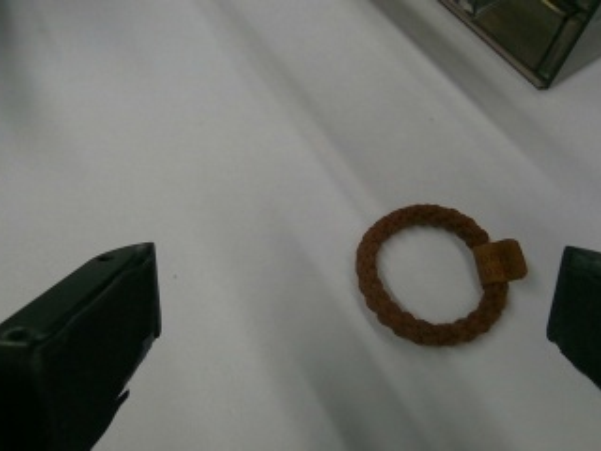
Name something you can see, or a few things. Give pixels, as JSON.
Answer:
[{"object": "braided brown ring", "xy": [432, 275]}]

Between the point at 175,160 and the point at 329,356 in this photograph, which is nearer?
the point at 329,356

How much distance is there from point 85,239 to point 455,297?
0.15 metres

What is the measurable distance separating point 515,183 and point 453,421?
91 millimetres

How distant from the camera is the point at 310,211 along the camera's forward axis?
166 millimetres

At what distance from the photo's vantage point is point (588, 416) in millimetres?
124

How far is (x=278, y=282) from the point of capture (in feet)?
0.52

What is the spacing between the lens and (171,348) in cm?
15.4

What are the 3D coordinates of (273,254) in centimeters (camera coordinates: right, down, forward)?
(-1.1, 1.1, 16.2)

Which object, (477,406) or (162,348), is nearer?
(477,406)

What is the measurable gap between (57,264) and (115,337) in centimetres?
13.6

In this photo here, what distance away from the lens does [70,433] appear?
5.5cm

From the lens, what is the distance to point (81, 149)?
197mm

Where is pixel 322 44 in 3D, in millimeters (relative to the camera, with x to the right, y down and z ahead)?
(11, -88, 198)

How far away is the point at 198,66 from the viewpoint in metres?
0.20

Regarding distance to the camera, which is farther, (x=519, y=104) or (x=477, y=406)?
(x=519, y=104)

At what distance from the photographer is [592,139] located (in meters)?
0.16

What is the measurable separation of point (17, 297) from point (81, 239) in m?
0.03
